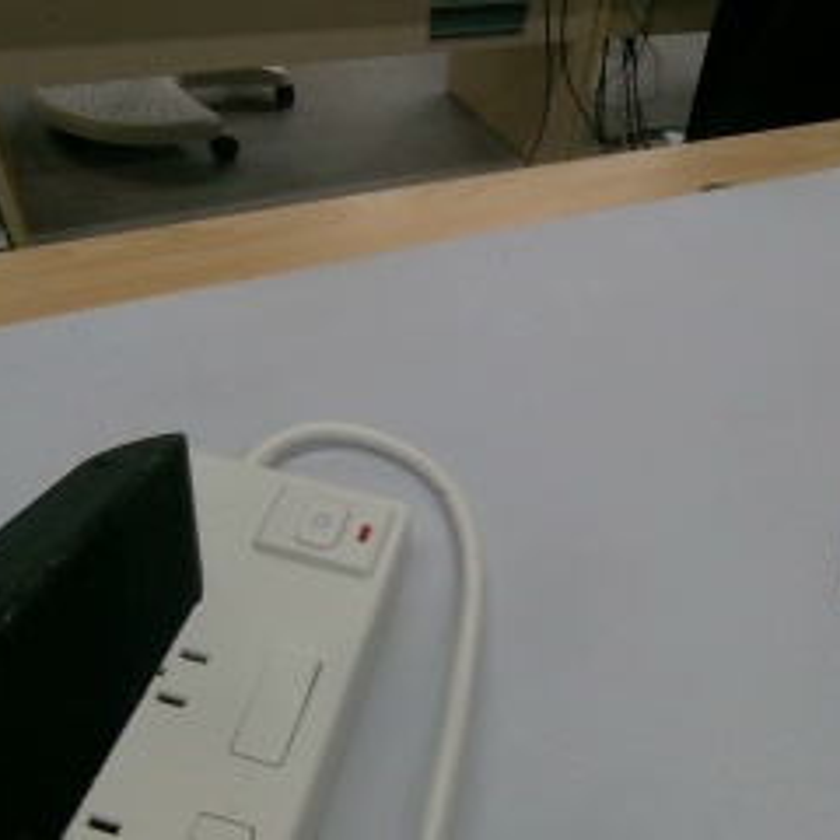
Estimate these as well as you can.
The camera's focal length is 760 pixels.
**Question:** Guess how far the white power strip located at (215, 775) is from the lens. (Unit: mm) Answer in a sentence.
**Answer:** Along the camera's viewing axis, the white power strip located at (215, 775) is 183 mm out.

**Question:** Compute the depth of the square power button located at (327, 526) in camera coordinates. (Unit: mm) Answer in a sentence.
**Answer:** In camera coordinates, the square power button located at (327, 526) has a depth of 238 mm.

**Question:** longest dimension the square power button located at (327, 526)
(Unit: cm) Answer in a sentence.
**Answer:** Tip to tip, the square power button located at (327, 526) measures about 3.7 cm.

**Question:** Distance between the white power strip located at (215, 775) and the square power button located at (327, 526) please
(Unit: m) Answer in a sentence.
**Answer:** The square power button located at (327, 526) lies at a distance from the white power strip located at (215, 775) of about 0.079 m.

